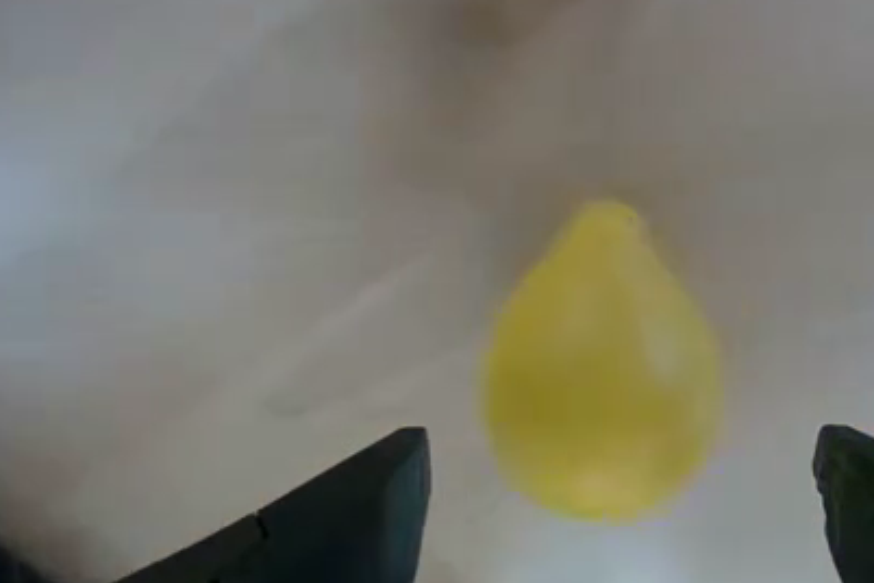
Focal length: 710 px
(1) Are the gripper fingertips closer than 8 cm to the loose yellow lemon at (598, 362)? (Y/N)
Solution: Y
